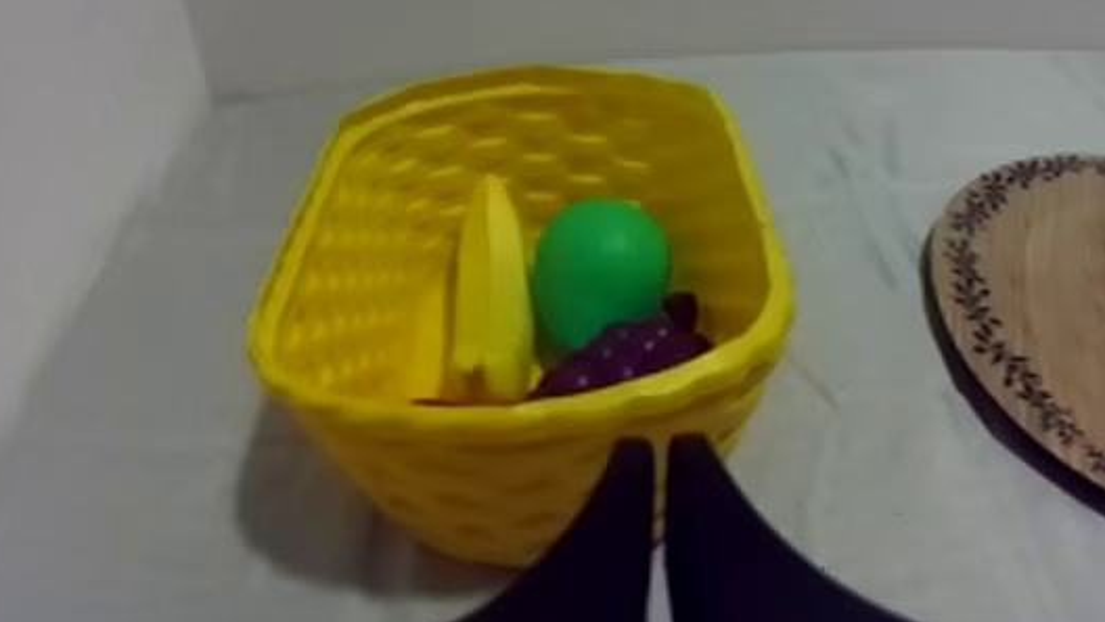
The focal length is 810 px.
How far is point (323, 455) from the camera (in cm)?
34.8
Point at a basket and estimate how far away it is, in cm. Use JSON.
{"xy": [476, 474], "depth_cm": 23.5}
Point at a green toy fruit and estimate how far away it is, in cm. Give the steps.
Pixel: (603, 250)
Edges: (533, 296), (663, 237)
Size in pixels = sqrt((663 - 533)^2 + (296 - 237)^2) = 143 px
Real size ≈ 6.5 cm
Depth = focal length * real size / size in pixels = 810 * 6.5 / 143 = 36.8 cm
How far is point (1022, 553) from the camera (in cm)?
28.1
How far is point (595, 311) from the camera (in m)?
0.357
